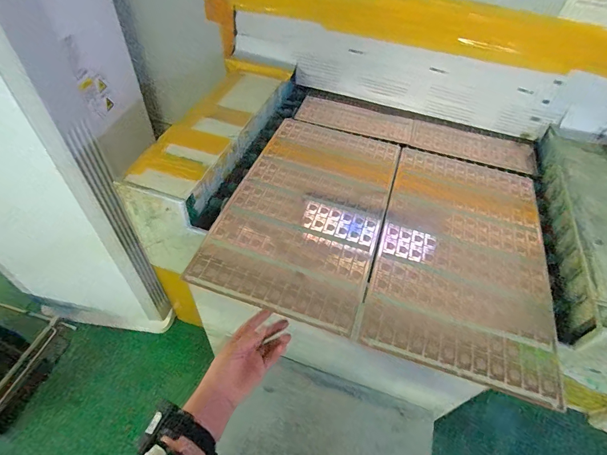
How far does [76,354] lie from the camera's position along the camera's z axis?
1431 mm

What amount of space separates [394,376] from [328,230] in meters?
0.56

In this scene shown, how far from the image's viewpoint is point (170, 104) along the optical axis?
3.681 feet

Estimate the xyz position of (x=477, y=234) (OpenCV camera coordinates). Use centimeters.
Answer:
(35.0, 1.3, 69.7)

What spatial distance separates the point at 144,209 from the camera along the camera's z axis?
0.68m

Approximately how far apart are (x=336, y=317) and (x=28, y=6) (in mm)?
916

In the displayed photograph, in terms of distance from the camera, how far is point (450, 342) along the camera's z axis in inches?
21.98

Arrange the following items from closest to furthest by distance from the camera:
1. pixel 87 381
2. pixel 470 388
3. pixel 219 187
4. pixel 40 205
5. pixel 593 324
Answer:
pixel 593 324
pixel 219 187
pixel 470 388
pixel 40 205
pixel 87 381

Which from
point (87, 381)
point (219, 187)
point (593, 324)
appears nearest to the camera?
point (593, 324)

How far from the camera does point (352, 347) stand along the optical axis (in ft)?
3.36

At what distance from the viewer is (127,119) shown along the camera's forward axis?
1.02m

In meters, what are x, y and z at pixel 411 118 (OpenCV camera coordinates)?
(0.304, -0.305, 0.975)

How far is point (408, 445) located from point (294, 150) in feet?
2.68

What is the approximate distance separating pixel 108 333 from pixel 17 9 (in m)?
1.23

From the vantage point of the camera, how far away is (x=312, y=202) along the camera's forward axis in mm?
725

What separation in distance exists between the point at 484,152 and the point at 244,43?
0.73 metres

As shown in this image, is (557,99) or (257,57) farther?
(257,57)

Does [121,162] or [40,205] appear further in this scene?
[40,205]

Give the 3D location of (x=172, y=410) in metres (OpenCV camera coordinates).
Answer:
(-0.185, 0.259, 0.489)

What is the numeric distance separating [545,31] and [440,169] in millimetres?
377

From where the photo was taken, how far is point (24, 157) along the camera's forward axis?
115.1 cm

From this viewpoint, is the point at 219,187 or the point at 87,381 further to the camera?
the point at 87,381

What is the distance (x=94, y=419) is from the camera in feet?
4.66
